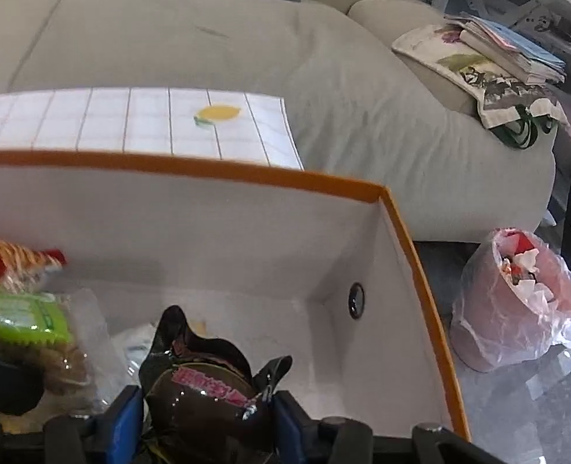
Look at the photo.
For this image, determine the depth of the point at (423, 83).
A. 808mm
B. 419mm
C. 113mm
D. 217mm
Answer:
A
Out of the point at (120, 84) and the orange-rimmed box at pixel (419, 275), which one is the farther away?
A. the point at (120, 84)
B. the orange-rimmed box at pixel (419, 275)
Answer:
A
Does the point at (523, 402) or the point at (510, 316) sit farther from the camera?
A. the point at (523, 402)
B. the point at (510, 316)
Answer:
A
